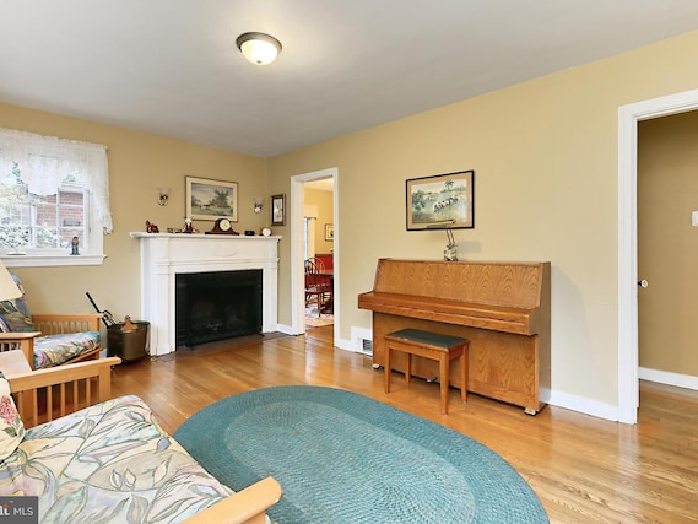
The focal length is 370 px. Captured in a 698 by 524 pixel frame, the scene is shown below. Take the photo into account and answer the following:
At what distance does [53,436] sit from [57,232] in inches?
117

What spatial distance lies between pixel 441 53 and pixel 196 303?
3685 mm

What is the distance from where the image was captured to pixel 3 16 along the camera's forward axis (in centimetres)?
204

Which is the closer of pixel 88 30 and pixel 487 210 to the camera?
pixel 88 30

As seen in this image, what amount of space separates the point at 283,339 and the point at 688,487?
3858 millimetres

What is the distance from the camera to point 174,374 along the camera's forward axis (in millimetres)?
3431

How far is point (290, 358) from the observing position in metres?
3.93

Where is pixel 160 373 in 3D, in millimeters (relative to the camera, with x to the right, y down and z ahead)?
(-1770, 1044, 3463)

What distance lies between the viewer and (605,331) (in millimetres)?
2592

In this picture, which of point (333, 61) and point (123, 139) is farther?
point (123, 139)

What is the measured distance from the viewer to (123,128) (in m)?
3.97

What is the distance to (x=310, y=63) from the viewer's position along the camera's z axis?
102 inches

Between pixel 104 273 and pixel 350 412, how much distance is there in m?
3.08

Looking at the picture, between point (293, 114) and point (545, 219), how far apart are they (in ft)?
7.93

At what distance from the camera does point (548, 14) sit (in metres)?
2.06

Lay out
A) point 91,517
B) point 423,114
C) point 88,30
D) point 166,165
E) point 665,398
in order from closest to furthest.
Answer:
1. point 91,517
2. point 88,30
3. point 665,398
4. point 423,114
5. point 166,165

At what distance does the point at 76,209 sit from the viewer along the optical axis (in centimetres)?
379

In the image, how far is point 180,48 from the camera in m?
2.37

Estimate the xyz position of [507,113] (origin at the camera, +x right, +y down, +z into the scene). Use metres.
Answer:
(1.28, -1.20, 3.01)

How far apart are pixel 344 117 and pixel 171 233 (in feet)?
7.54

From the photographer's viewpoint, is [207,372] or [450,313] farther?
[207,372]

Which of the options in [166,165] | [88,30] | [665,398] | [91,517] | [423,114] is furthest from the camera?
[166,165]

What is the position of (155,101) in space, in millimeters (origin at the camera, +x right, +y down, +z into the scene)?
(-1692, -1402, 3227)
